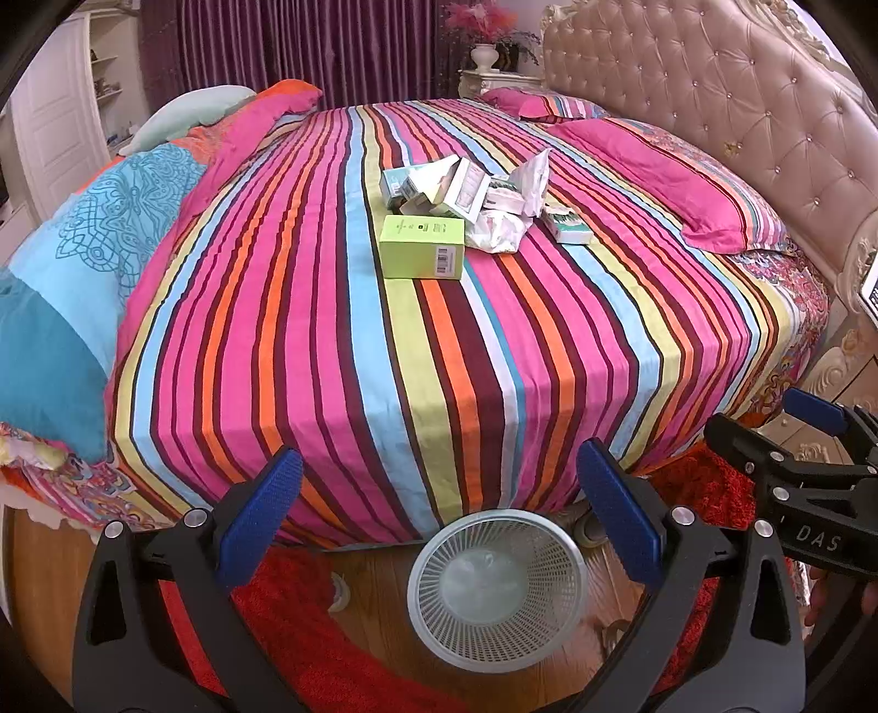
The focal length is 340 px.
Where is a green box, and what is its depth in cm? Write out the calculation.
Position in the image: (423, 247)
Edges: (378, 246), (464, 248)
Size in the image = sqrt((464 - 378)^2 + (248 - 246)^2) = 86 px
Physical size: about 8.6 cm
Distance = focal length * physical size / size in the image = 340 * 8.6 / 86 = 34.0 cm
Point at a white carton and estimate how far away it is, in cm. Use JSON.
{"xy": [434, 181], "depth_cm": 38.4}
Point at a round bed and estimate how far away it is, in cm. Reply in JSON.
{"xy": [439, 357], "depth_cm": 29.3}
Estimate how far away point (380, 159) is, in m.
0.604
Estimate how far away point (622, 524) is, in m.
0.073
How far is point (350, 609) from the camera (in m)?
0.506
